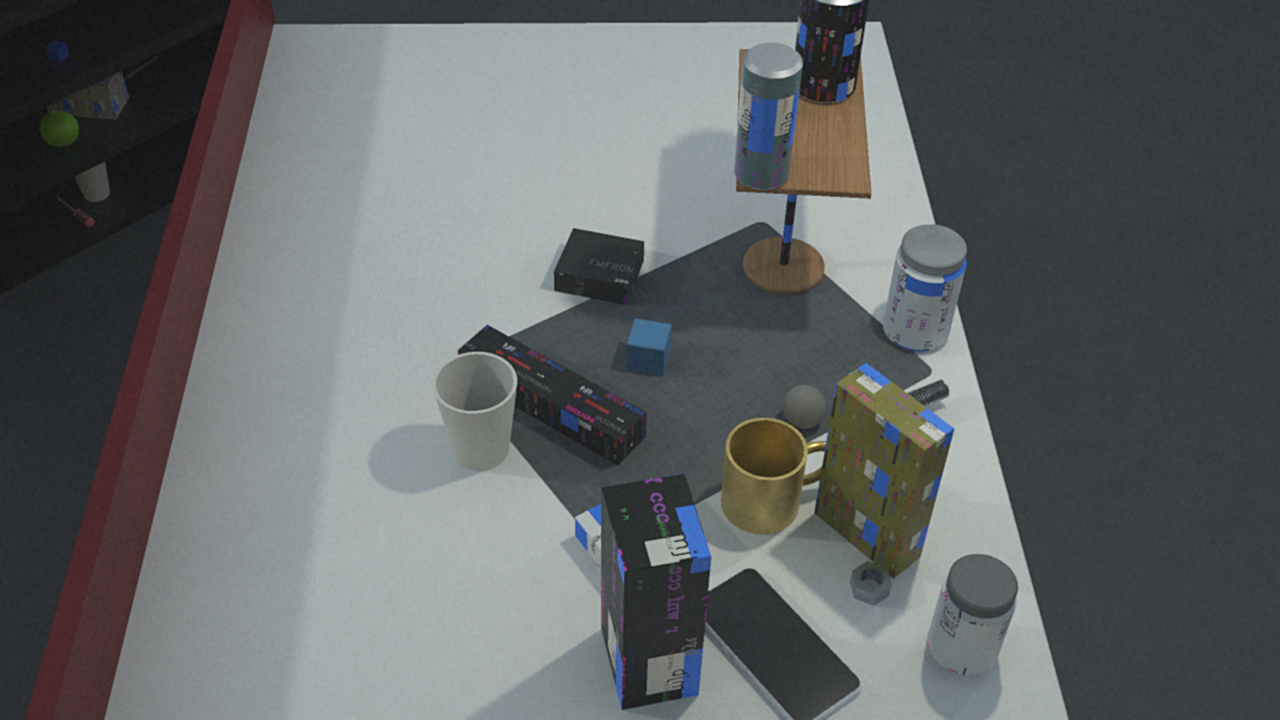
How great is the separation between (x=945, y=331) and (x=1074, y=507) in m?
0.894

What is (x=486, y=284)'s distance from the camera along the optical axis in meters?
1.575

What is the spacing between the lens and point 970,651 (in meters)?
1.216

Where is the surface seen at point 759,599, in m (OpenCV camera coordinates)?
(0.106, 0.212, 1.289)

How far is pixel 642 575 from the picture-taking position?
1085mm

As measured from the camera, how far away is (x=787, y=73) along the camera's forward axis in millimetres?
1279

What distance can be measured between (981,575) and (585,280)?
21.67 inches

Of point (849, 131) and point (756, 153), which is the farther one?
point (849, 131)

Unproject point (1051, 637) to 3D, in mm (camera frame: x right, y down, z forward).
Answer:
(595, 402, 2109)

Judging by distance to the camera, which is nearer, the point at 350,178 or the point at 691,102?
the point at 350,178

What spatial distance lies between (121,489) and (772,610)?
0.574m

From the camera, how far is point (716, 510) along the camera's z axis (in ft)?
4.487

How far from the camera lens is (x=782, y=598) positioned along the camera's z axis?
1.290 m

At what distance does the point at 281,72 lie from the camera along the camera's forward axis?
1837mm

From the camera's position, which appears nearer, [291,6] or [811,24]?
[811,24]

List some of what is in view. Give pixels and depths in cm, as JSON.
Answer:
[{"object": "jar", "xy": [972, 614], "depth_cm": 118.5}, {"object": "box", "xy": [881, 468], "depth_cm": 124.7}]

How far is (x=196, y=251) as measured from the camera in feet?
4.958

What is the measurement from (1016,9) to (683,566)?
2491mm
